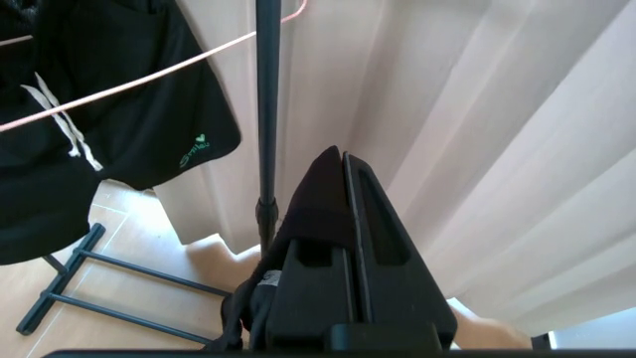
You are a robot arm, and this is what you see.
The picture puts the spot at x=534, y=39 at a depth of 45.5 cm.
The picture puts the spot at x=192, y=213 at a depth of 112.0 cm.
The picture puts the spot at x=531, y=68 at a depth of 48.1 cm.
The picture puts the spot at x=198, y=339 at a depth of 110.7 cm.
